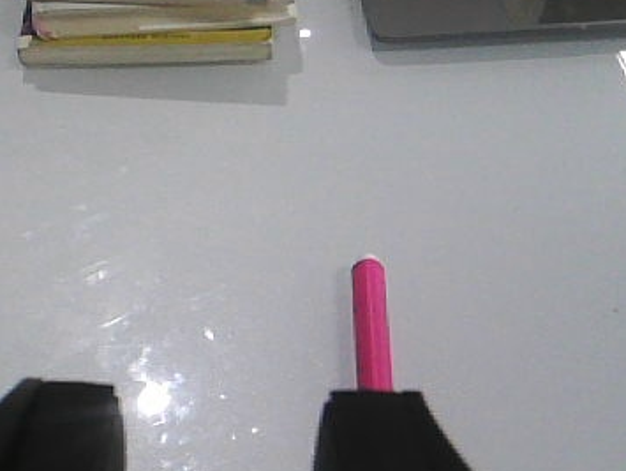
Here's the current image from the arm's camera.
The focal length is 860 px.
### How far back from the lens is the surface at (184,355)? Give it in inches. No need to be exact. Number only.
15

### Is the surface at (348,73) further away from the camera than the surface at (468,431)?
yes

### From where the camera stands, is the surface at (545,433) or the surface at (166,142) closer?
surface at (545,433)

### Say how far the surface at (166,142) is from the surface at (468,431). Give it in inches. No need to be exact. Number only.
9

